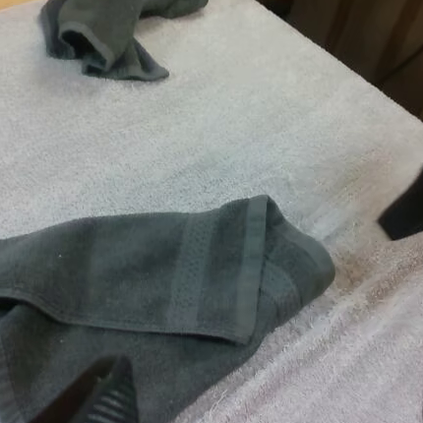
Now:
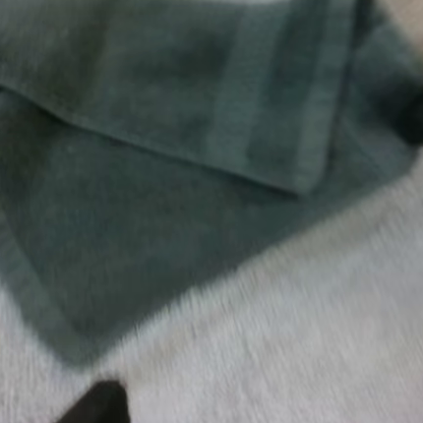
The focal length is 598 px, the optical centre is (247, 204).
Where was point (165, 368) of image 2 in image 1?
out of view
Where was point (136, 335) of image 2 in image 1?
out of view
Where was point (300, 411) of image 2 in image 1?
out of view
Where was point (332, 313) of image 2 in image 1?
out of view
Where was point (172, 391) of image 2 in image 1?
out of view
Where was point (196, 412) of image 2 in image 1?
out of view
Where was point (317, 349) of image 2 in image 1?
out of view
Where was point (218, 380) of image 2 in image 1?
out of view
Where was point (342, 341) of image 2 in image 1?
out of view
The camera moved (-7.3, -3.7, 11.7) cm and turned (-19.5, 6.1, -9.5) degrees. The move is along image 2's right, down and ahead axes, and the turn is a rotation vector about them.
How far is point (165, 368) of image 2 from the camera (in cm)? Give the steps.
Same point in image 1: out of view, so can't triangulate
Depth: about 27.1 cm
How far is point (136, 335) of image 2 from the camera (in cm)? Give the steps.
Same point in image 1: out of view, so can't triangulate
Depth: about 26.9 cm
